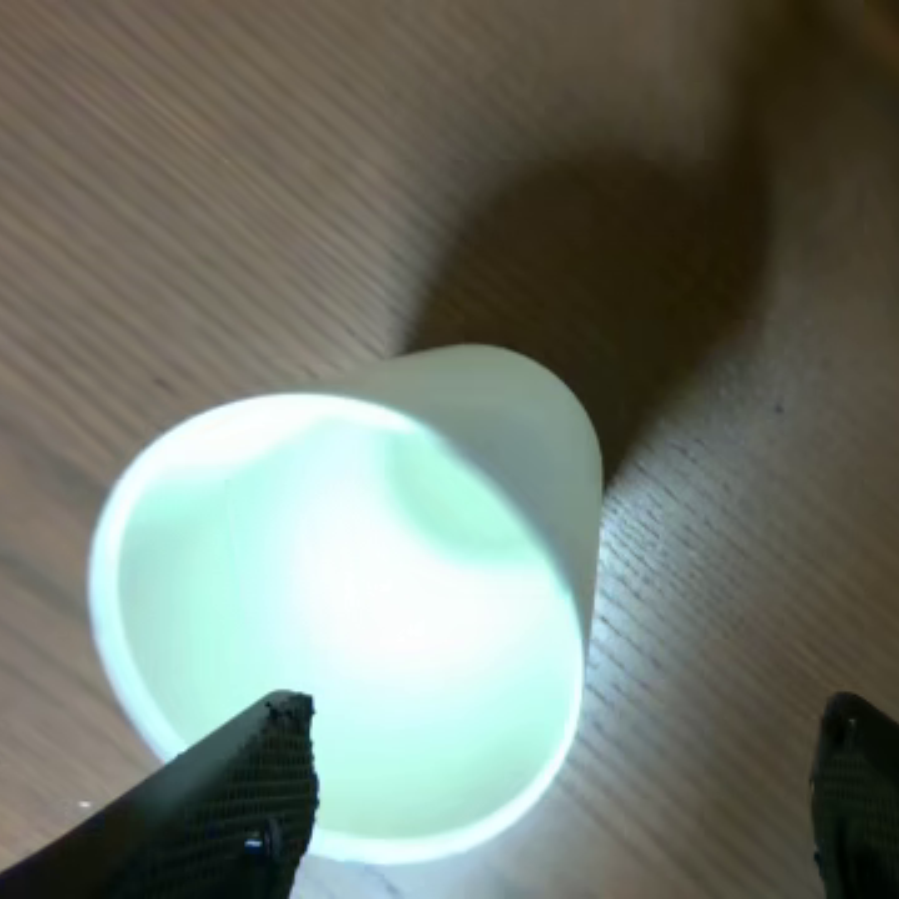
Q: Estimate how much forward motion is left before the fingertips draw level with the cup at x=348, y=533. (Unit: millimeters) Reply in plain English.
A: The cup at x=348, y=533 lies ahead of the gripper tips, along the gripper axis, by 84mm.
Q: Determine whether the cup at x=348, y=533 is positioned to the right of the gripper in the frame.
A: no
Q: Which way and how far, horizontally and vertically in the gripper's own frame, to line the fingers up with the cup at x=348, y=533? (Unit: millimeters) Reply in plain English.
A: The in-plane displacement from the gripper axis to the cup at x=348, y=533 amounts to 44mm to the left and 24mm down.
